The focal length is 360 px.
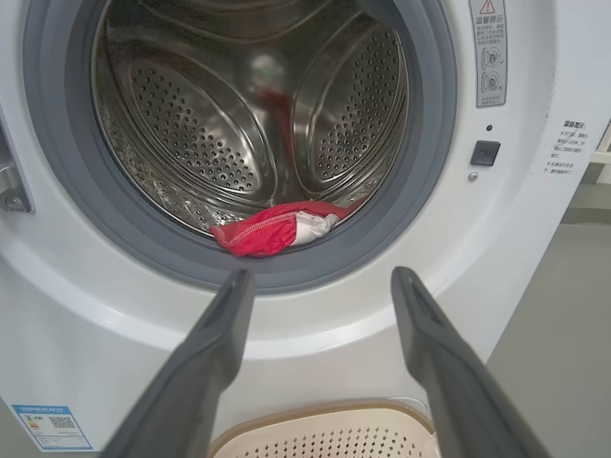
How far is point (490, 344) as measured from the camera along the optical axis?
419mm

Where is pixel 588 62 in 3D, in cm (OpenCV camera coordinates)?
(21.8, -12.9, 25.9)

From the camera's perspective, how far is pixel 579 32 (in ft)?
0.814

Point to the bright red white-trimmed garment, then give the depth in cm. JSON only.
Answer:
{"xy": [268, 230], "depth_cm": 39.5}

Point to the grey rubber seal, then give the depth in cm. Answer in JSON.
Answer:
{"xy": [57, 150], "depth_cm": 28.6}

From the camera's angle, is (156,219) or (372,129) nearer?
(156,219)

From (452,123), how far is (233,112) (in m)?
0.438

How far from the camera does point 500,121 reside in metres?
0.298

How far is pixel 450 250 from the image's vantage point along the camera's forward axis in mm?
360

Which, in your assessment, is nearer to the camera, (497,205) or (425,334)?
(425,334)

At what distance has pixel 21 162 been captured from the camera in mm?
292

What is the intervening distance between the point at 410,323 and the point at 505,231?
0.303 metres

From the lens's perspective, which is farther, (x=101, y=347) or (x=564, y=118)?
(x=101, y=347)

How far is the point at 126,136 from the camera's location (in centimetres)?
61.3

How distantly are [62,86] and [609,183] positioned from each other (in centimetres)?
190.6

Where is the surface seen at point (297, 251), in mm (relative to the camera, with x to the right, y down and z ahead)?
(-8, 27, 396)

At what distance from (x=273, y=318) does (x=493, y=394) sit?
1.143ft

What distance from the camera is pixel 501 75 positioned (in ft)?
0.915

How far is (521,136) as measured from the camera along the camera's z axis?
0.299 meters
